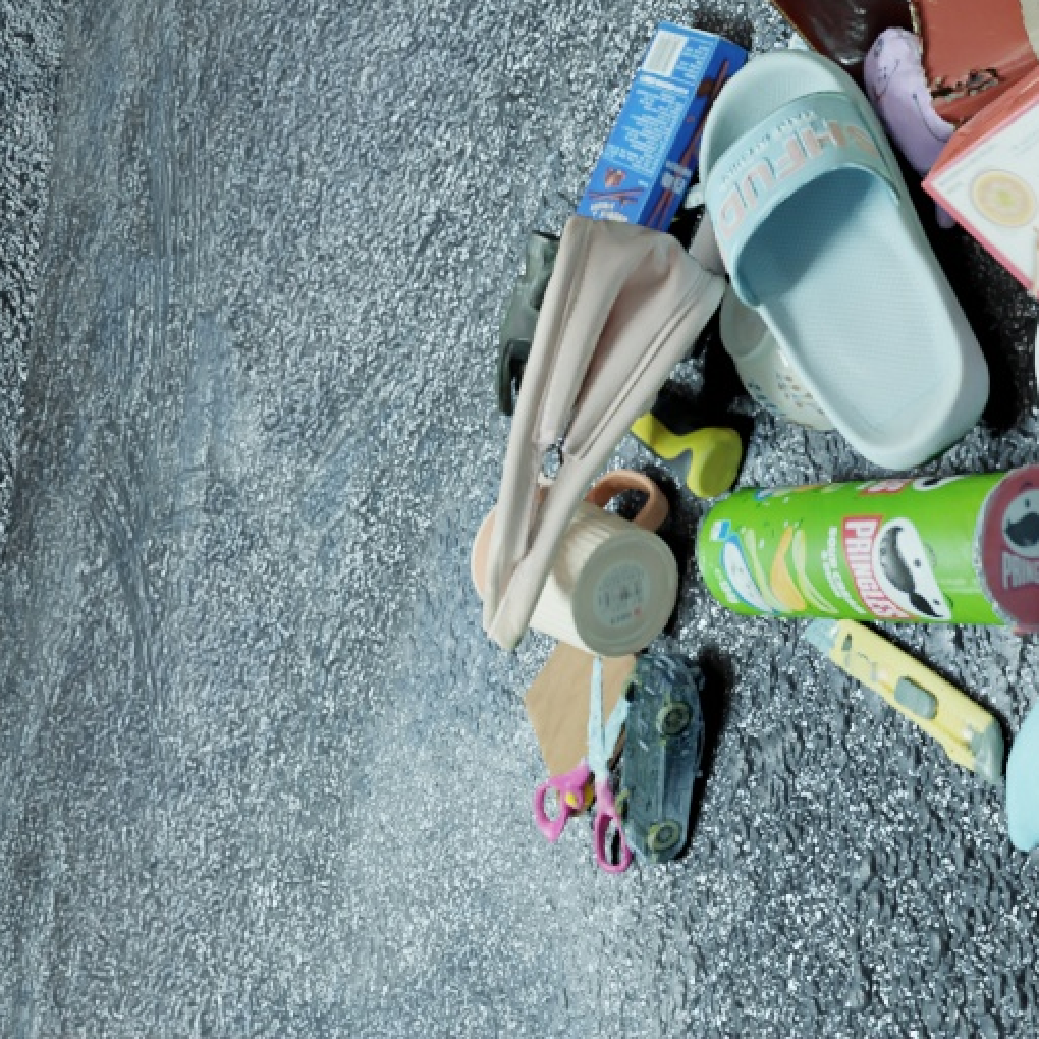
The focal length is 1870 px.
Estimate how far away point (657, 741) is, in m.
1.040
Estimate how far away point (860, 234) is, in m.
0.881
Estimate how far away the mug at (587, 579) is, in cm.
112.9
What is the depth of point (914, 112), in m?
0.942
